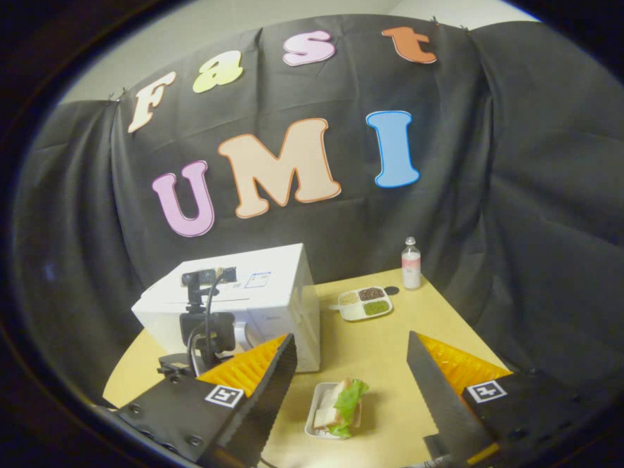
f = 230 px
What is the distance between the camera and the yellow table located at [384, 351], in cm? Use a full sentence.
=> Relative to the camera, the yellow table located at [384, 351] sits at a depth of 45cm.
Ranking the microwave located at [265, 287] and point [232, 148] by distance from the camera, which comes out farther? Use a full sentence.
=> Of the pair the microwave located at [265, 287] and point [232, 148], the one farther out is point [232, 148].
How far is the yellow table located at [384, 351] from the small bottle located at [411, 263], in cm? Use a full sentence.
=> The distance of the yellow table located at [384, 351] from the small bottle located at [411, 263] is about 32cm.
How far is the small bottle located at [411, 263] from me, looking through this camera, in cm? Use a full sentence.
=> In camera coordinates, the small bottle located at [411, 263] has a depth of 63cm.
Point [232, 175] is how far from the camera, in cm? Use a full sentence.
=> The depth at point [232, 175] is 72cm.
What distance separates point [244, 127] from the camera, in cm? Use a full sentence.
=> In camera coordinates, point [244, 127] has a depth of 66cm.
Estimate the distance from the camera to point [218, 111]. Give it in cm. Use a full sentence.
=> Looking through the camera, point [218, 111] is about 65cm away.
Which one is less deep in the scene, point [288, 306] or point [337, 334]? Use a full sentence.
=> Of point [288, 306] and point [337, 334], the lower depth value goes to point [288, 306].
